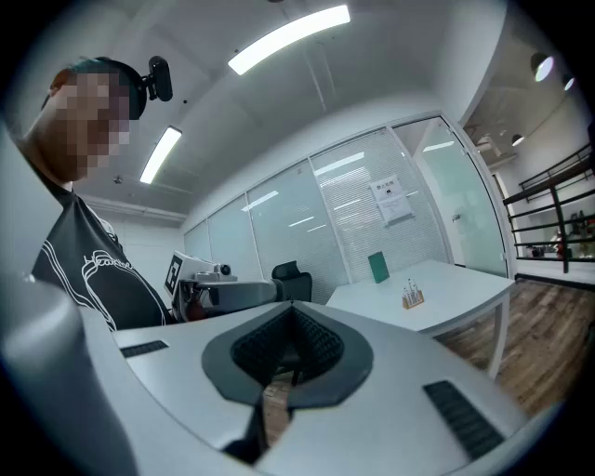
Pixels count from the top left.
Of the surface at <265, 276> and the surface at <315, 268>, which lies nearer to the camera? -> the surface at <315, 268>
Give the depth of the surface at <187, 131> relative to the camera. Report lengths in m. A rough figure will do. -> Approximately 1.9 meters.
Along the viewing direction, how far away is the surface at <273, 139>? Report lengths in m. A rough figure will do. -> Looks like 2.1 meters.
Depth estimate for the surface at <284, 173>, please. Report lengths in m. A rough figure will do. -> About 1.9 meters.
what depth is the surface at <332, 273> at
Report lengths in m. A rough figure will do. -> Close to 1.5 meters.
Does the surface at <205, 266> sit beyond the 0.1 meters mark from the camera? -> yes
